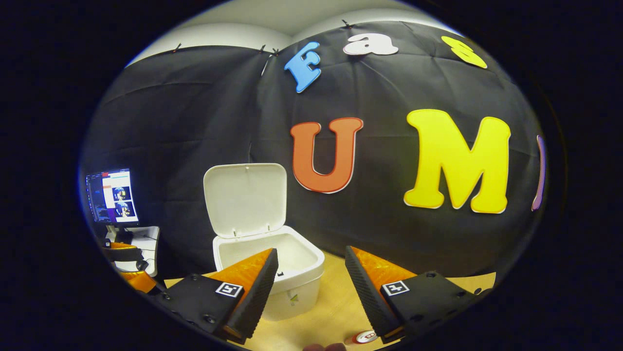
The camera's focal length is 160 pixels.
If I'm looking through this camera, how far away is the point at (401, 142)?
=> Roughly 385 millimetres
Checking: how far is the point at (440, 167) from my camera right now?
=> Roughly 312 millimetres
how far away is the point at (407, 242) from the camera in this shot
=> Roughly 387 millimetres
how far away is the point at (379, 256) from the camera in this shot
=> Roughly 454 millimetres
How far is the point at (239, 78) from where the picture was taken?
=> Roughly 719 millimetres
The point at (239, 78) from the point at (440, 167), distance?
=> Roughly 1156 millimetres
